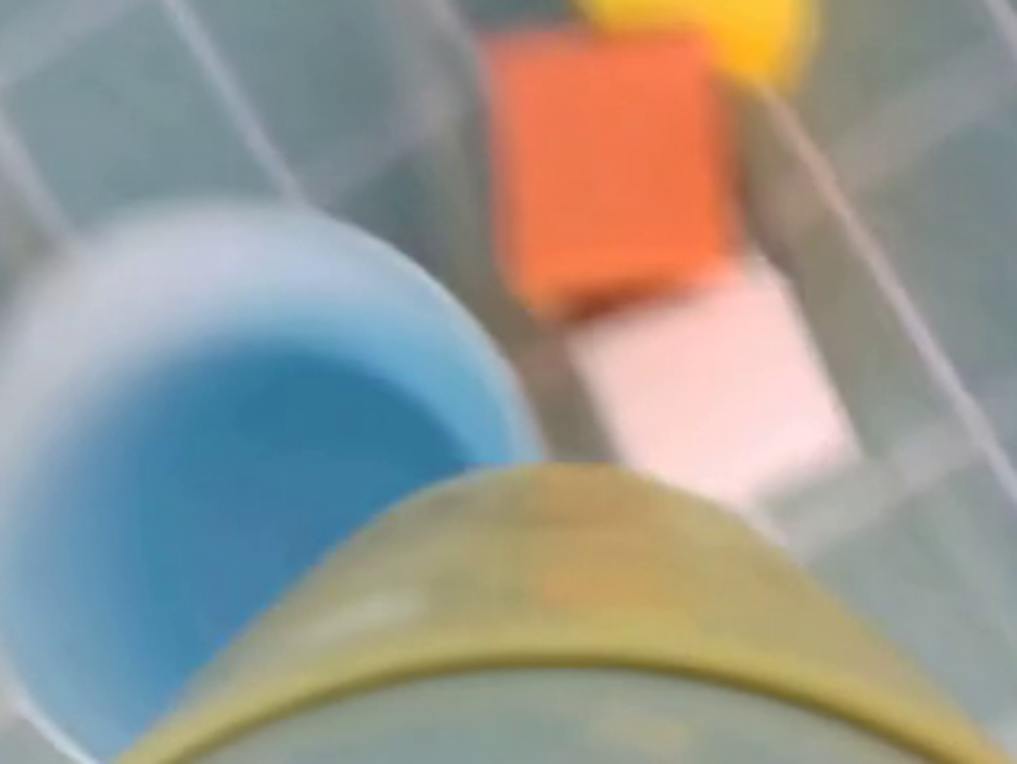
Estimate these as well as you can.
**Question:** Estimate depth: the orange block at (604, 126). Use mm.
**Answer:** 307 mm.

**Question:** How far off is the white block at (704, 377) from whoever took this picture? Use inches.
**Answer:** Somewhere near 12.4 in.

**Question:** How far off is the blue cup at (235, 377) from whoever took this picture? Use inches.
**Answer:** The depth is 12.2 in.

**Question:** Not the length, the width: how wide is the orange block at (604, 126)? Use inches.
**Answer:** Best guess: 1.5 in.

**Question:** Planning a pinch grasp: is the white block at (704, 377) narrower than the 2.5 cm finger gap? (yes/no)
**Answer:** No

